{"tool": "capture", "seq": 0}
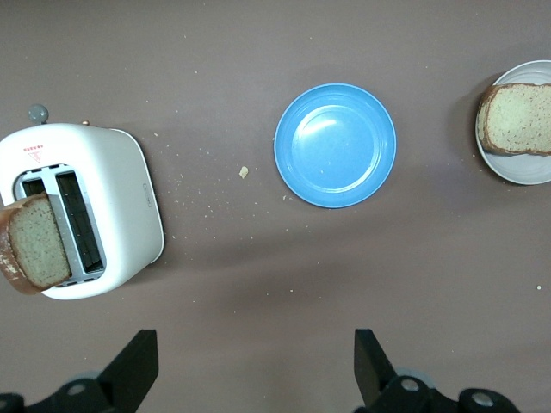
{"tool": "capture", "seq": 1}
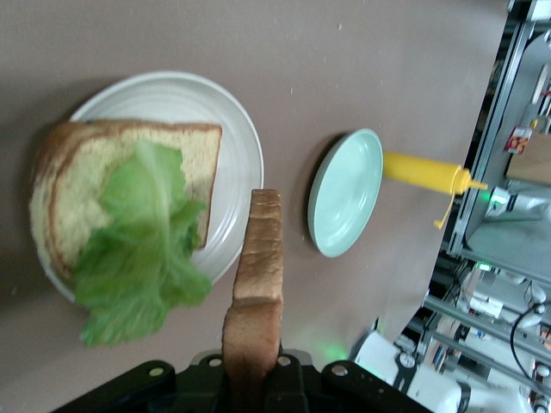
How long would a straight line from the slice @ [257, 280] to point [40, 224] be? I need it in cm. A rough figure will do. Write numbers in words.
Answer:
fifteen centimetres
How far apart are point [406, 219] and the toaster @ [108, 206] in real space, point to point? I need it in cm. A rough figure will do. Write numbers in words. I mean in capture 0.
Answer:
forty-seven centimetres
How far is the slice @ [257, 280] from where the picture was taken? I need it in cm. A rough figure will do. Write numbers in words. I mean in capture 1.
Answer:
thirteen centimetres
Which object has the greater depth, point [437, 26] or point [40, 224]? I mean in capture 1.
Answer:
point [437, 26]
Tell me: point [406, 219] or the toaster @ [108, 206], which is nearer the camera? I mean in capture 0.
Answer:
the toaster @ [108, 206]
